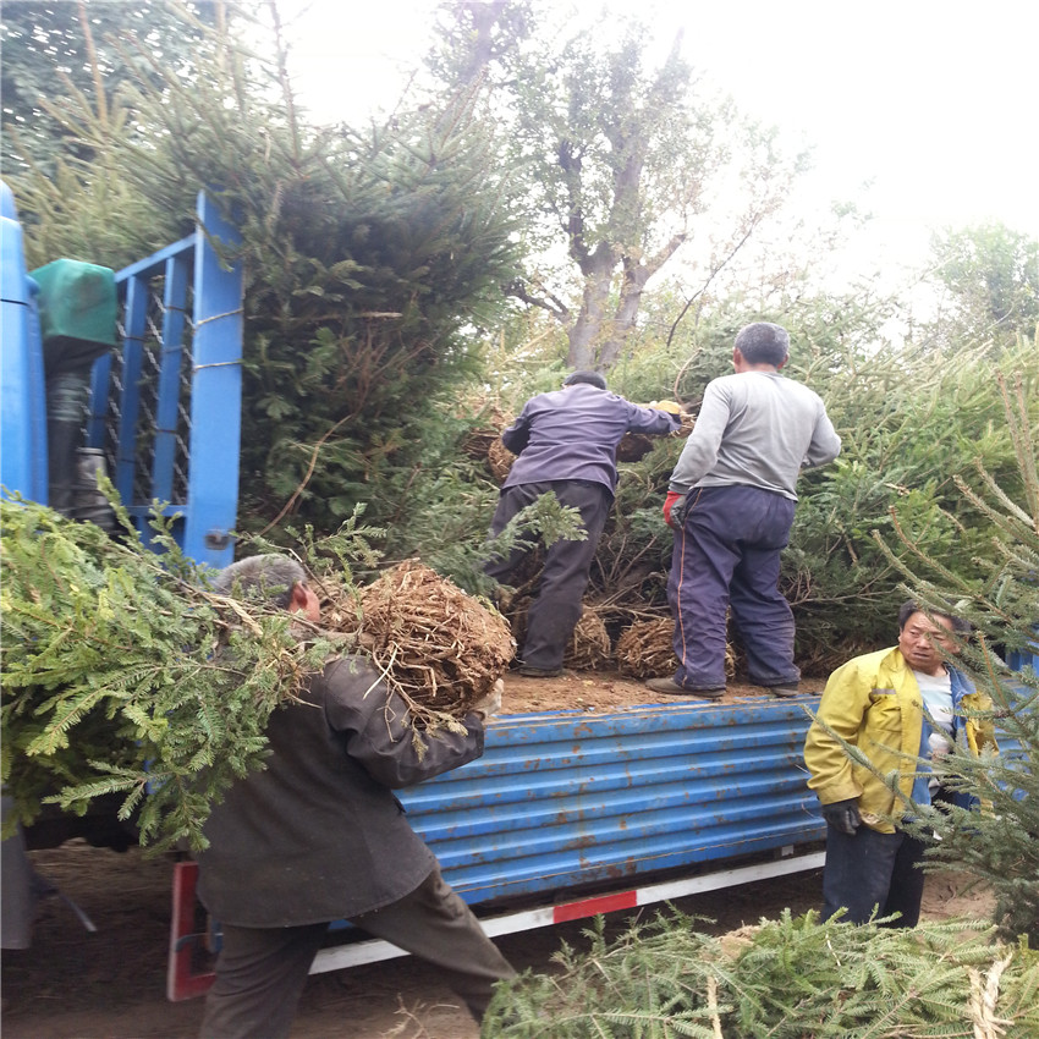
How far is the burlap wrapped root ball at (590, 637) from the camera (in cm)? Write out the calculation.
Edge pixels: (587, 606), (587, 670)
Physical span ≈ 33.3 cm
Span in the image = 670 - 606 = 64 px
Focal length ≈ 940 px
Depth = focal length * physical span / span in the image = 940 * 33.3 / 64 = 489.1 cm
